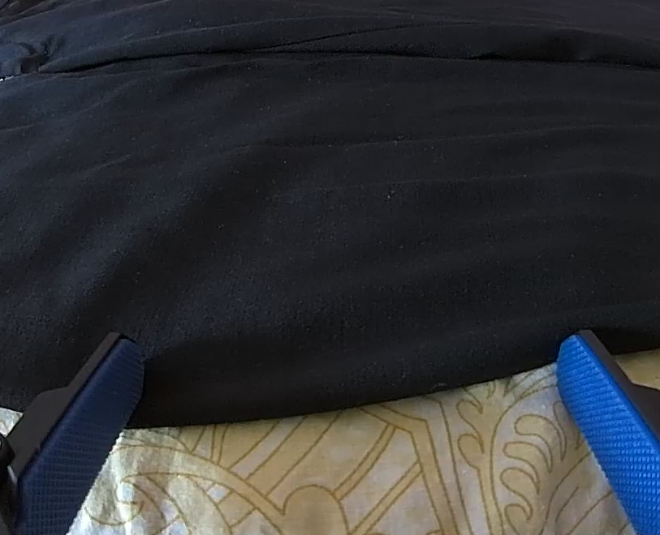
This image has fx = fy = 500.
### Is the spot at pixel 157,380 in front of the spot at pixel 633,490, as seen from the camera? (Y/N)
N

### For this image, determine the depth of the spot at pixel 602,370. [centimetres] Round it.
About 9 cm

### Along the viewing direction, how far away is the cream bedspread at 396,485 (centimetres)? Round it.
About 9 cm

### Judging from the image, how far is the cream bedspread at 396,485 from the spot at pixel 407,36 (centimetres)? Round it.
About 21 cm

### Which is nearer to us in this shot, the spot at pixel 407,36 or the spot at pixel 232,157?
The spot at pixel 232,157

